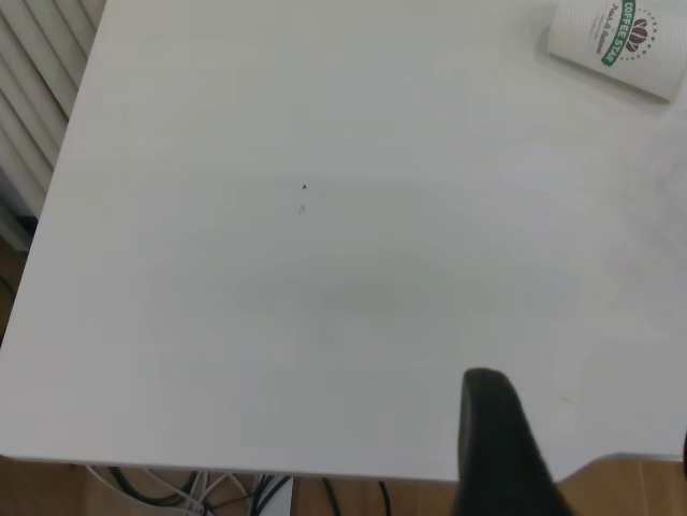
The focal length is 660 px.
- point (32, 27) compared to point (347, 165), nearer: Point (347, 165).
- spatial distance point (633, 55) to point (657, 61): 20 mm.
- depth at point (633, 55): 572 mm.
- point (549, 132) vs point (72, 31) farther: Point (72, 31).
